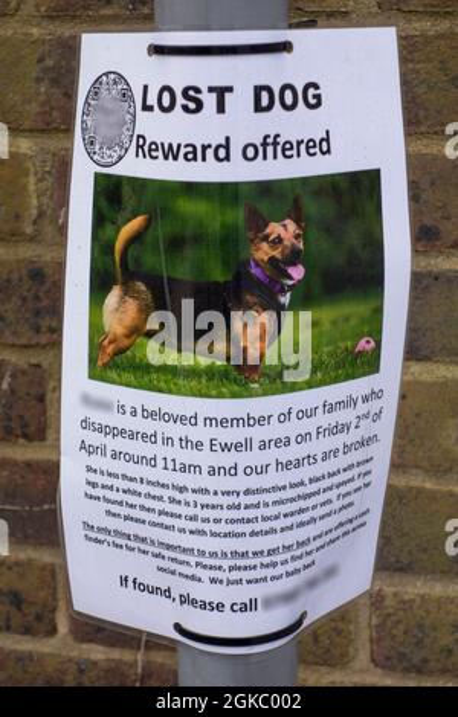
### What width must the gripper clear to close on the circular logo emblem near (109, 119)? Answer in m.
0.026

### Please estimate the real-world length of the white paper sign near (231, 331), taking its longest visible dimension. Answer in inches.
11.8

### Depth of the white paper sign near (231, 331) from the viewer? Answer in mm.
747

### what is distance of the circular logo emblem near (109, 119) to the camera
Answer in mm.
753

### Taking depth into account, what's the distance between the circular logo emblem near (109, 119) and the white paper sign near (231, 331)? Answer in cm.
11.8

